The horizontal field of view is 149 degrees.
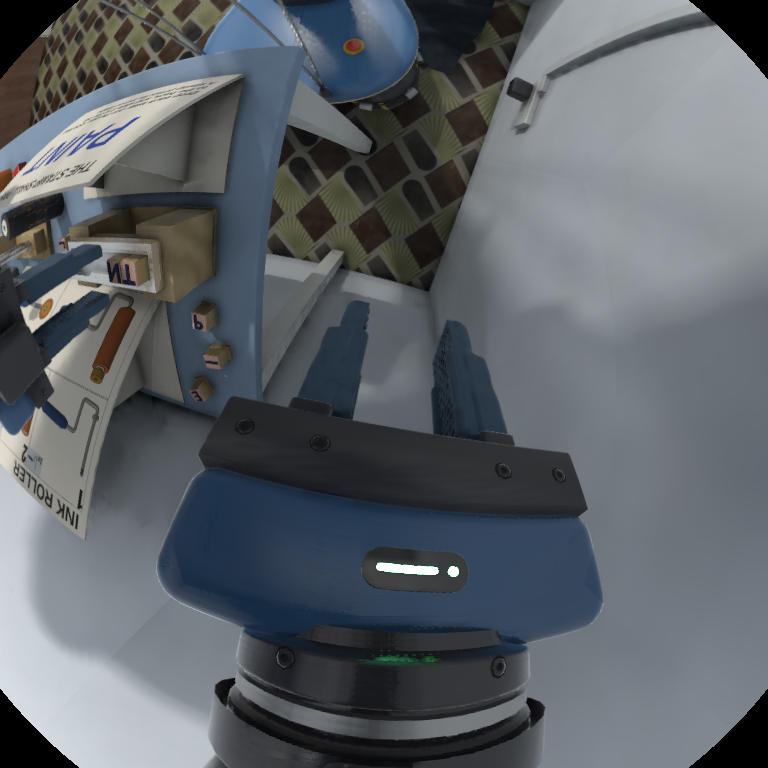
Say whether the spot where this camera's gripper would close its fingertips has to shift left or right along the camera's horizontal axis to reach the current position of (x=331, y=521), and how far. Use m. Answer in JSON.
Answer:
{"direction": "left", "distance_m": 0.019}

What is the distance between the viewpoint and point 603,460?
17.4 centimetres

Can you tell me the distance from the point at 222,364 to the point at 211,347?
0.026 meters

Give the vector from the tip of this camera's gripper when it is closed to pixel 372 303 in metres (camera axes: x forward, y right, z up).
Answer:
(0.685, -0.043, 0.208)

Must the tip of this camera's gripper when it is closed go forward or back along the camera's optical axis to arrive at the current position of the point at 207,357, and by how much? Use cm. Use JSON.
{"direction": "forward", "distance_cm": 15.1}

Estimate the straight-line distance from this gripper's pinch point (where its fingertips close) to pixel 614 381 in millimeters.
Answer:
173

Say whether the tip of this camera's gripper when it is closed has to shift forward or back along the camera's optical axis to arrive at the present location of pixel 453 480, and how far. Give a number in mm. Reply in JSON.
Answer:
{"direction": "back", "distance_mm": 90}

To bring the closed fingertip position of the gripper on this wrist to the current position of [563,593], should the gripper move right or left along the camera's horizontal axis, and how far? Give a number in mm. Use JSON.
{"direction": "right", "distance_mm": 26}

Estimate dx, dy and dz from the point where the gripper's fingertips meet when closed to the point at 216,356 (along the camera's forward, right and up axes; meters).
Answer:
(0.149, -0.202, 0.006)

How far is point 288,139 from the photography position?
688mm

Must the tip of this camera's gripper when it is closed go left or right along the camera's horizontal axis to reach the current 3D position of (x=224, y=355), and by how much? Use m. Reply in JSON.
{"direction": "left", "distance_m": 0.200}

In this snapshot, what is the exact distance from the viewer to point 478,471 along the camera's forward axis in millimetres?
64

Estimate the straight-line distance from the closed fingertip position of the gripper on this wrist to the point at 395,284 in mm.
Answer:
906

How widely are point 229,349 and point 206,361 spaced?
3.2 cm

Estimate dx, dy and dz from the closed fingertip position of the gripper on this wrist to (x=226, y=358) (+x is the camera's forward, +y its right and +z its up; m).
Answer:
(0.171, -0.201, 0.005)

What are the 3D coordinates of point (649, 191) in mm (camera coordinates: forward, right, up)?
(137, 223, 162)

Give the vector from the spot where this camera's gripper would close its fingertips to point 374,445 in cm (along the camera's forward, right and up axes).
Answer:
(-8.7, -1.2, -4.0)

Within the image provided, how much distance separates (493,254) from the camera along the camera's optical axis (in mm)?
485

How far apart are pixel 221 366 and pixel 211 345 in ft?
0.102

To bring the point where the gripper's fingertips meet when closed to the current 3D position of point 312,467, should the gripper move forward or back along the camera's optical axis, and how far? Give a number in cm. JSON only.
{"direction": "back", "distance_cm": 9.4}
